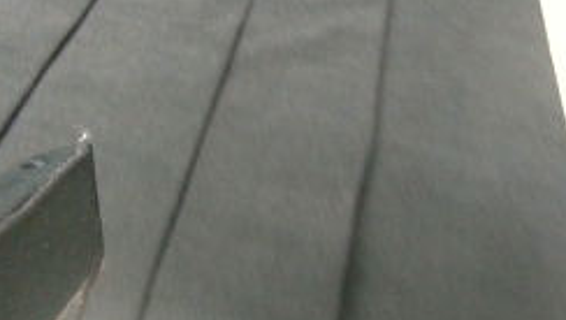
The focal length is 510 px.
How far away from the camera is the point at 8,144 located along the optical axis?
18.7 centimetres

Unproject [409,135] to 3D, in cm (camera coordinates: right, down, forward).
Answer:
(4.6, -0.9, 18.0)

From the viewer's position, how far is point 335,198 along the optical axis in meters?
0.17

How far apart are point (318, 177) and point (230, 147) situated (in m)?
0.03

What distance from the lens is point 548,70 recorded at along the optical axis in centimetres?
18.8

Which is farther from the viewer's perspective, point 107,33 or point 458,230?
point 107,33

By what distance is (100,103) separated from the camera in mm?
192

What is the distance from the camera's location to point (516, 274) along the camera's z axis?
15.9 cm

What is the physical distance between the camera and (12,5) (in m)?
0.22

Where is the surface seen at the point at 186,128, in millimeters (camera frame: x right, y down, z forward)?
(-35, -12, 185)

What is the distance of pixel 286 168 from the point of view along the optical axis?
0.18m

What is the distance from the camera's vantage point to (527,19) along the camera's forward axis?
0.20m

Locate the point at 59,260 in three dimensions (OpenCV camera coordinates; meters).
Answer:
(-0.034, 0.015, 0.079)

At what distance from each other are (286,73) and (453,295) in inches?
3.86

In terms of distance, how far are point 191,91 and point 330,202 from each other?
0.07 meters

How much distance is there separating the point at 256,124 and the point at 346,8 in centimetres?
6.5

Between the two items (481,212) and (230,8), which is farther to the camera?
(230,8)

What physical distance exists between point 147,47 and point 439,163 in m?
0.12

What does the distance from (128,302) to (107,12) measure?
0.12 m

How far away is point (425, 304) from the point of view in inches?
6.17
